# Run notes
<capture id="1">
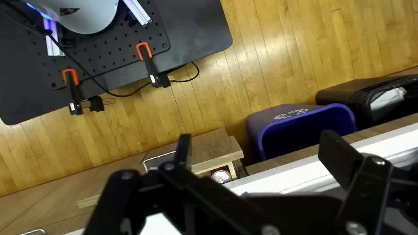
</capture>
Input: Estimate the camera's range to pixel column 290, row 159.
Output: 0.682 m
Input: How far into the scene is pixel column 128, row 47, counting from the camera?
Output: 0.552 m
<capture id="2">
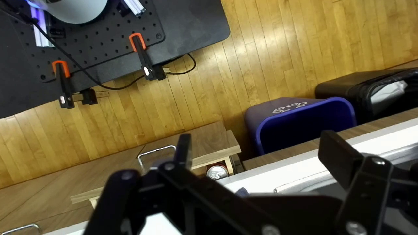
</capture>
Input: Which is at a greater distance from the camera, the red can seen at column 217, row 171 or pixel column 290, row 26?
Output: pixel column 290, row 26
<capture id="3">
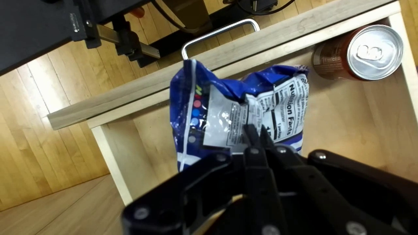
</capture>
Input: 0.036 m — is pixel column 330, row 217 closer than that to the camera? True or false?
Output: false
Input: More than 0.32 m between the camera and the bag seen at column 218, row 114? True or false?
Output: false
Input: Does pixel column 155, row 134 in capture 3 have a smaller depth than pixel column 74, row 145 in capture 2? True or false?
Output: true
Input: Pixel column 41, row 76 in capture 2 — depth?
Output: 0.542 m
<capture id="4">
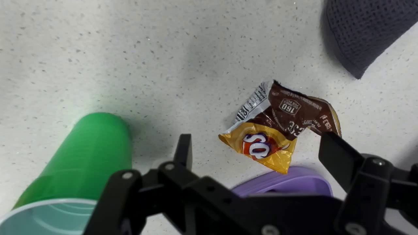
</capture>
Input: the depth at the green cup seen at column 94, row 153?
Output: 0.179 m
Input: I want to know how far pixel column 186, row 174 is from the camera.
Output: 0.110 m
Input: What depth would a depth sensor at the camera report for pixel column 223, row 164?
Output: 0.322 m
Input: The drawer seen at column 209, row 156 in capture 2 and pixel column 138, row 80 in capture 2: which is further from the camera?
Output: pixel column 138, row 80 in capture 2
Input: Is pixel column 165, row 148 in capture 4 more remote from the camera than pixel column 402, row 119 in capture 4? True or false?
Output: false
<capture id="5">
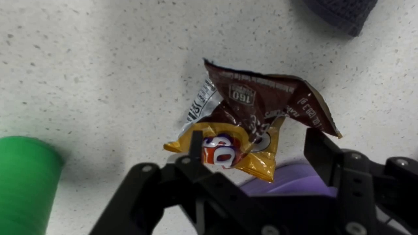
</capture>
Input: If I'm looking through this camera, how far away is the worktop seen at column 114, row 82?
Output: 0.177 m
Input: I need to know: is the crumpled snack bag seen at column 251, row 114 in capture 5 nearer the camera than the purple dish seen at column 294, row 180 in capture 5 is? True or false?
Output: true
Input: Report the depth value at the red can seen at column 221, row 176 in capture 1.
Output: 0.637 m
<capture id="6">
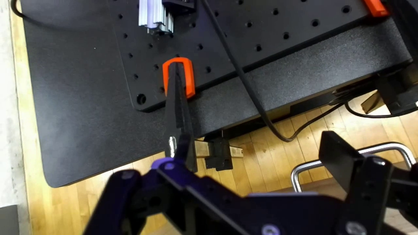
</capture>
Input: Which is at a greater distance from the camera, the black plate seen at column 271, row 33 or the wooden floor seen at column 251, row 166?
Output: the wooden floor
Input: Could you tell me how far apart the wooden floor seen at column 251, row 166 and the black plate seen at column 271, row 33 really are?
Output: 0.825 m
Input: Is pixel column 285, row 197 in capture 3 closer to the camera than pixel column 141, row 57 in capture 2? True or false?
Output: true
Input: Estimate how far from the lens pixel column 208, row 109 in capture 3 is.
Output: 0.166 m
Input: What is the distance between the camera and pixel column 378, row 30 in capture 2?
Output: 1.366 m
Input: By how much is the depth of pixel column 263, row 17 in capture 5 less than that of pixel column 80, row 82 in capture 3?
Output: 0.988 m
